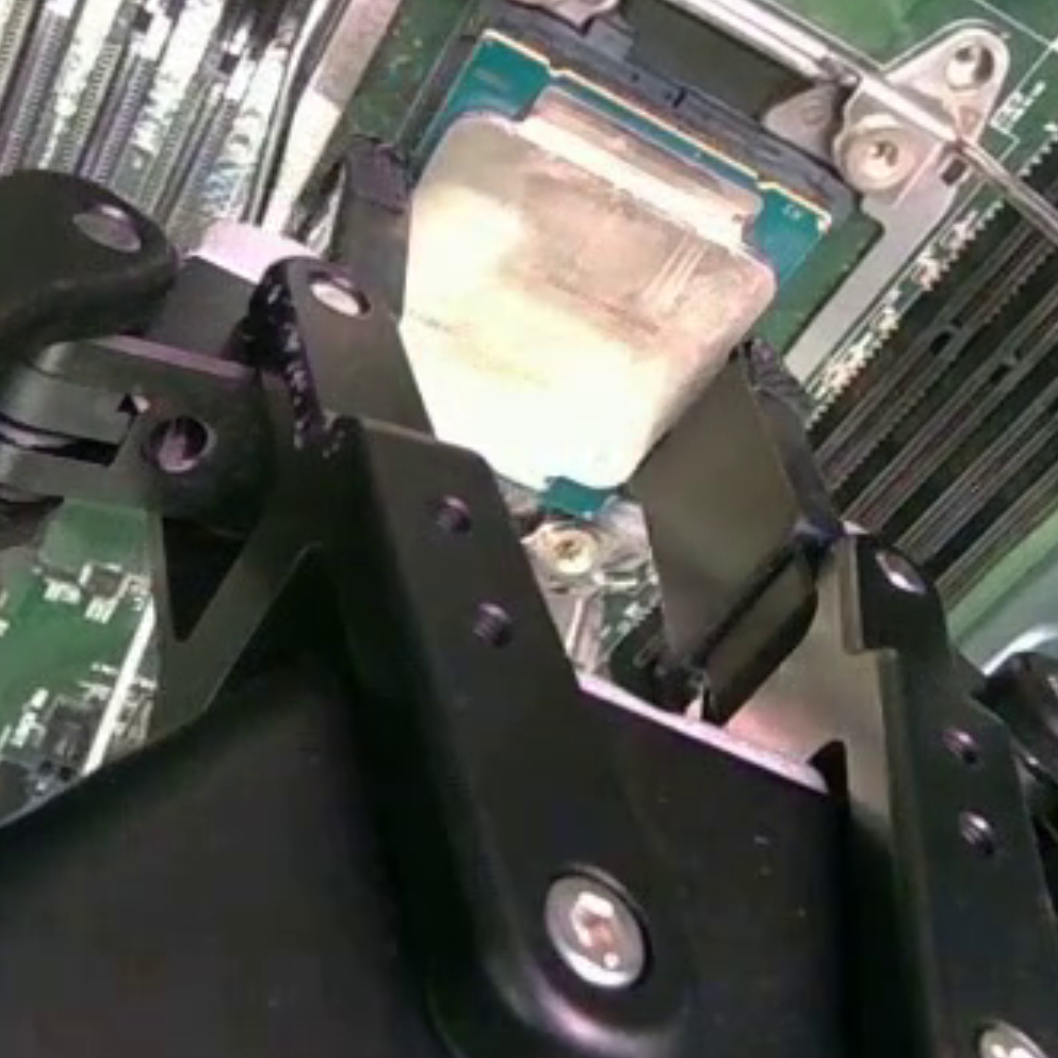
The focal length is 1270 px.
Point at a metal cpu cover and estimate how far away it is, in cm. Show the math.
Position in the image: (589, 273)
Edges: (412, 219), (720, 361)
Size in pixels = √((720 − 412)² + (361 − 219)²) = 339 px
Physical size ≈ 4.0 cm
Depth = focal length × physical size / size in pixels = 1270 × 4.0 / 339 = 15.0 cm
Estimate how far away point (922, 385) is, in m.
0.170
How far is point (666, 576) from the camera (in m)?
0.142
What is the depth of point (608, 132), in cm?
13.8
